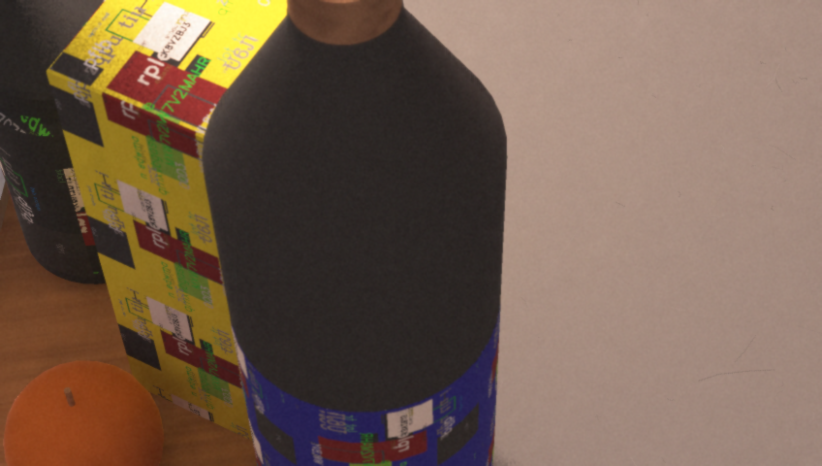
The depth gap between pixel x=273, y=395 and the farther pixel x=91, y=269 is 18.4 cm.
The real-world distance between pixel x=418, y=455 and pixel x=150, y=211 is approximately 12.4 cm.
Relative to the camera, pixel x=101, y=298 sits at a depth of 76.9 cm.
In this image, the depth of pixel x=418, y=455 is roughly 59.0 cm.
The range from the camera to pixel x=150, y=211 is 61.7 cm.
